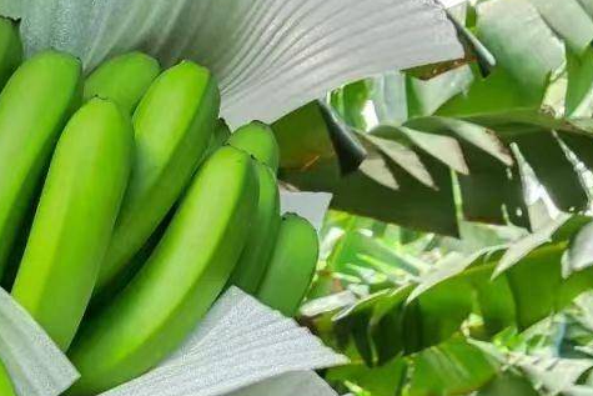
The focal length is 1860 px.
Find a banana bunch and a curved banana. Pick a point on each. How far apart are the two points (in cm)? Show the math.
Banana bunch: pixel (74, 205), depth ≈ 105.4 cm
Curved banana: pixel (170, 279), depth ≈ 108.3 cm
Offset across the image ≈ 7.0 cm
Depth offset = 108.3 - 105.4 = 2.9 cm
Distance = sqrt(offset across the image^2 + depth offset^2) = sqrt(7.0^2 + 2.9^2) = 7.6 cm
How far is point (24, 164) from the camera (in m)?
1.083
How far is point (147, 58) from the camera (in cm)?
118.2
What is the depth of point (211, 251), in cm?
107.8
